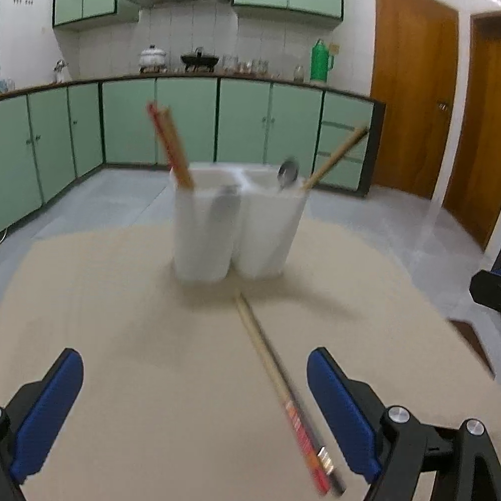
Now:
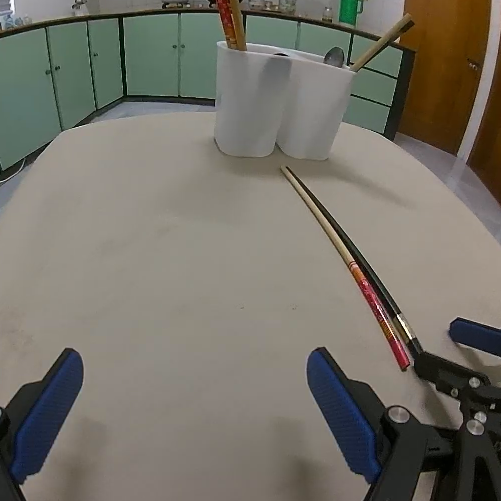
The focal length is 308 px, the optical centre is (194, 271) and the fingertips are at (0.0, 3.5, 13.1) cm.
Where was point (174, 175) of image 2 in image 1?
[133, 312]
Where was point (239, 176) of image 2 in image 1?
[193, 313]
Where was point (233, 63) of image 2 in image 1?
[183, 204]
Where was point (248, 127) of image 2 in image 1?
[201, 259]
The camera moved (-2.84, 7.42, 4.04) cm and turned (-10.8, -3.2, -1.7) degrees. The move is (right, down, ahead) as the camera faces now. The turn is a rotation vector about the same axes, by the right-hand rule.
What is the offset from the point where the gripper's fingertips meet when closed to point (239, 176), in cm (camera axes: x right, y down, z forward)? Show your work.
Same point in image 1: (193, 313)
Lens distortion: small
With the camera's turn undone = (193, 313) rotated by (10.8, 3.2, 1.7) degrees = (210, 255)
Shift in y = 255 - 176 = 79 px
Pixels from centre = 255 - 271 = -16 px
Depth = (focal length * move down - pixels from centre * move ahead) / shift = (308 * 7.42 - (-16) * 4.04) / 79 = (2285.36 - (-64.64)) / 79 = 2350 / 79 = 29.7 cm
Right of the camera: about 4.5 cm
Down from the camera: about -9.6 cm
From the fingertips = (right, down, depth) - fingertips = (4.5, -9.6, 29.7) - (0.0, 3.5, 13.1) = (4.5, -13.1, 16.6) cm
Between the fingers? no
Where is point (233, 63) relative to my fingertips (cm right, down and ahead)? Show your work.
Same point in image 1: (183, 204)
Lens distortion: too large to triangulate
Depth: about 24.2 cm
Right of the camera: about 3.7 cm
Down from the camera: about -19.8 cm
From the fingertips = (right, down, depth) - fingertips = (3.7, -19.8, 24.2) - (0.0, 3.5, 13.1) = (3.7, -23.3, 11.1) cm
Between the fingers? no
